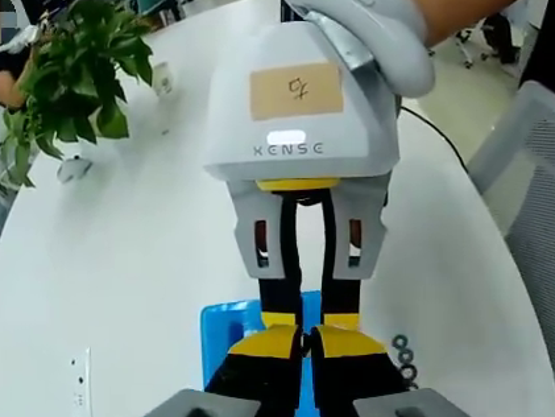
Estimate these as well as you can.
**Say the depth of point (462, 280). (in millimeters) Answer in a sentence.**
The range from the camera to point (462, 280) is 245 mm.

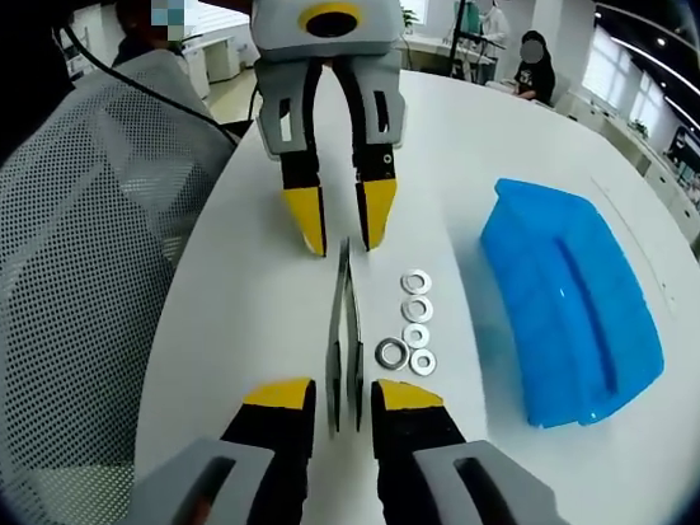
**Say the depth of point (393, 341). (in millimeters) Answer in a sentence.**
The range from the camera to point (393, 341) is 145 mm.

